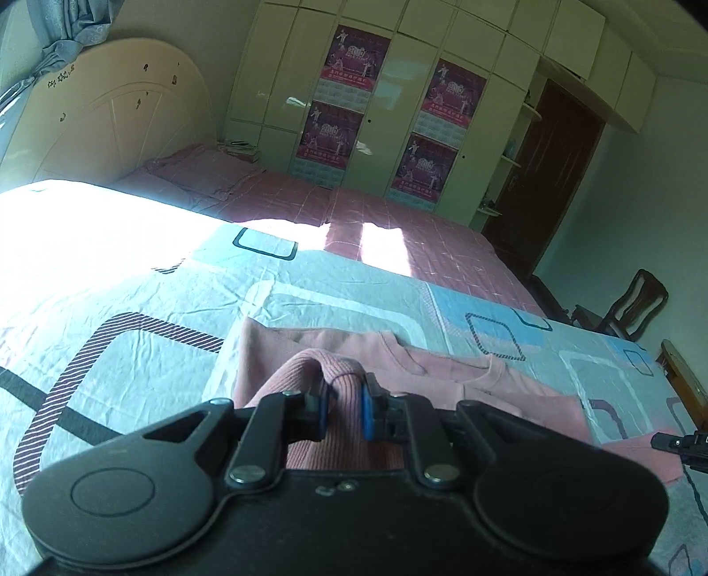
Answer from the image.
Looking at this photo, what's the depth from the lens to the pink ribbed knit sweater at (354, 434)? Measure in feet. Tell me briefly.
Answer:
Close to 0.4 ft.
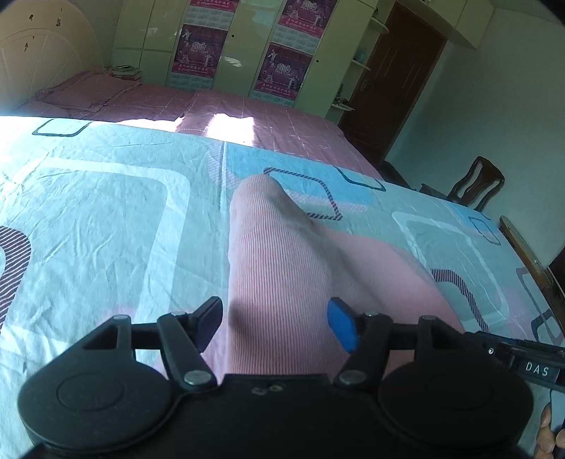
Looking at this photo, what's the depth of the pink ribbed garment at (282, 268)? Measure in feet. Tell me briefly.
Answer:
Close to 0.5 ft.
